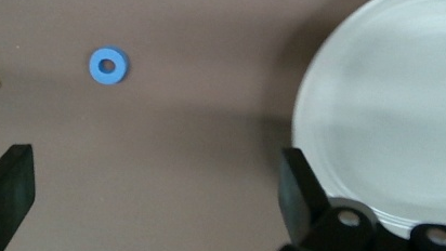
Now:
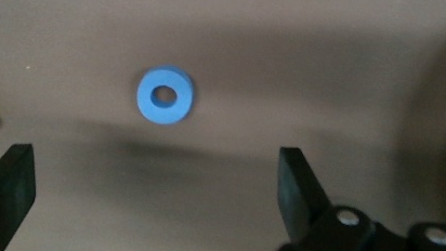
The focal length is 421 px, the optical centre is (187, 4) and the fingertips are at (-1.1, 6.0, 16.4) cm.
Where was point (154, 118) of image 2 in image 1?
[100, 80]
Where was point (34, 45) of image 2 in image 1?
[21, 32]
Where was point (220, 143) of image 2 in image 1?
[144, 98]
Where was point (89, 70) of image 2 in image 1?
[58, 49]
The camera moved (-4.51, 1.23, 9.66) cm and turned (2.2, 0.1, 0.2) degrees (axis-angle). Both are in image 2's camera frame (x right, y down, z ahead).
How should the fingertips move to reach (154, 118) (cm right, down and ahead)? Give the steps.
In image 1: (100, 80)
Lens distortion: small
Corrected for the turn = (100, 80) rotated by (-2.2, -0.1, -0.2) degrees = (99, 97)
Disparity in x = 99 − 154 = -55 px
Pixels from centre = 99 − 187 = -88 px
Depth = (focal length × move right − pixels from centre × move ahead) / disparity = (421 × (-4.51) − (-88) × 9.66) / (-55) = (-1898.71 − (-850.08)) / (-55) = -1048.63 / (-55) = 19.1 cm
Right of the camera = (x − centre x) × depth / focal length = (154 − 187) × 19.1 / 421 = -1.5 cm
Down from the camera = (y − centre y) × depth / focal length = (118 − 4) × 19.1 / 421 = 5.2 cm
From the fingertips = (right, down, depth) − fingertips = (-1.5, 5.2, 19.1) − (-1.1, 6.0, 16.4) = (-0.4, -0.8, 2.7) cm
Is that point where the fingertips would close? no
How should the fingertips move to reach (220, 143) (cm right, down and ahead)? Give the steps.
In image 1: (144, 98)
Lens distortion: small
Corrected for the turn = (144, 98) rotated by (-2.2, -0.1, -0.2) degrees = (143, 115)
Disparity in x = 143 − 220 = -77 px
Pixels from centre = 143 − 187 = -44 px
Depth = (focal length × move right − pixels from centre × move ahead) / disparity = (421 × (-4.51) − (-44) × 9.66) / (-77) = (-1898.71 − (-425.04)) / (-77) = -1473.67 / (-77) = 19.1 cm
Right of the camera = (x − centre x) × depth / focal length = (220 − 187) × 19.1 / 421 = 1.5 cm
Down from the camera = (y − centre y) × depth / focal length = (143 − 4) × 19.1 / 421 = 6.3 cm
From the fingertips = (right, down, depth) − fingertips = (1.5, 6.3, 19.1) − (-1.1, 6.0, 16.4) = (2.6, 0.3, 2.7) cm
Is that point where the fingertips would close? no
